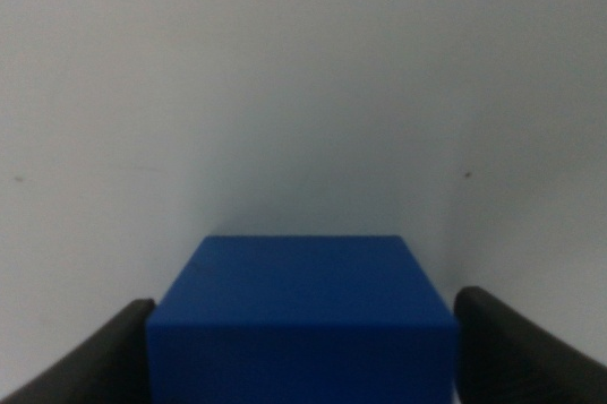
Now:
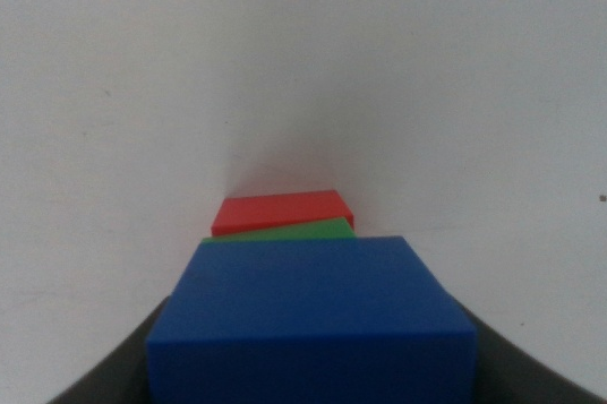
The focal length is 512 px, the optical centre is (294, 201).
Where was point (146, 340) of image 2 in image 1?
on the gripper
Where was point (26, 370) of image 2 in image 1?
out of view
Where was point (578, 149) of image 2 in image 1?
out of view
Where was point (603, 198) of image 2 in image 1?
out of view
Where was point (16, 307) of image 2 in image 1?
out of view
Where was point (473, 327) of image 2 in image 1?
on the gripper
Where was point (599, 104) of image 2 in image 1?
out of view
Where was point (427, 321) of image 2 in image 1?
on the gripper
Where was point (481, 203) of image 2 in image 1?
out of view
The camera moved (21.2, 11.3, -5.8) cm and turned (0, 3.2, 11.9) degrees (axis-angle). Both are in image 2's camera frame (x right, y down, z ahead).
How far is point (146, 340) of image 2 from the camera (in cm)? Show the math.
Match in image 1: it moves with the camera, so can't triangulate
Depth ≈ 9.4 cm
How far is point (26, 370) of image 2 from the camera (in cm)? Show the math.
Match in image 1: out of view, so can't triangulate
Depth ≈ 23.6 cm
